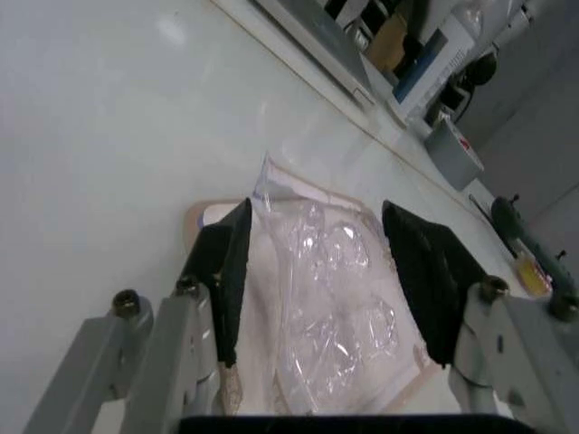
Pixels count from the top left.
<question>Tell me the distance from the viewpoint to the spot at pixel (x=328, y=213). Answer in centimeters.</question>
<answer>~21.1 centimeters.</answer>
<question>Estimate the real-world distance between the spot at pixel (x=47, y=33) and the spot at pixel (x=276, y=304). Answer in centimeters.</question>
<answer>~15.7 centimeters.</answer>
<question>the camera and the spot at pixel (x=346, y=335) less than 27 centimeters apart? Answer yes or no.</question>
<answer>Yes.</answer>
